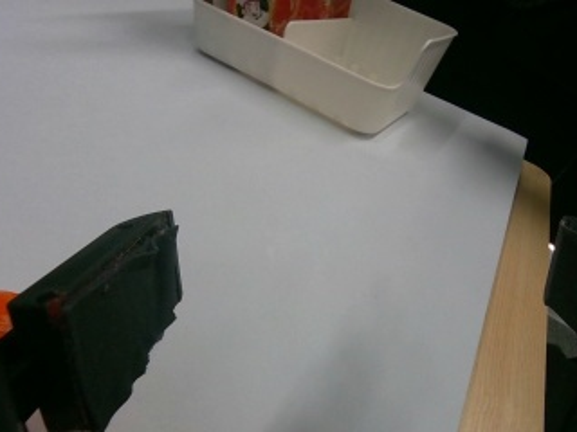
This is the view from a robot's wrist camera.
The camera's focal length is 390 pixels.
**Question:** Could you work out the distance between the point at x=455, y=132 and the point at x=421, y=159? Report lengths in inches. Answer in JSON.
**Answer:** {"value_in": 4.0}

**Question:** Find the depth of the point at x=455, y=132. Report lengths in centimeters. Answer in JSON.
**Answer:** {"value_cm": 41.5}

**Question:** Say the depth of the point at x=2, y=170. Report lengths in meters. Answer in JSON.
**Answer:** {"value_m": 0.218}

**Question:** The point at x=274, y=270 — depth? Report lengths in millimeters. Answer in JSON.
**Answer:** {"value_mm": 206}

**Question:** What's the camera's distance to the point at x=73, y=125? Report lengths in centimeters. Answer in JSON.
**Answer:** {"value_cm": 26.3}

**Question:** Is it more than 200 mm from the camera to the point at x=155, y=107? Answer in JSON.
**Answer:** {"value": true}

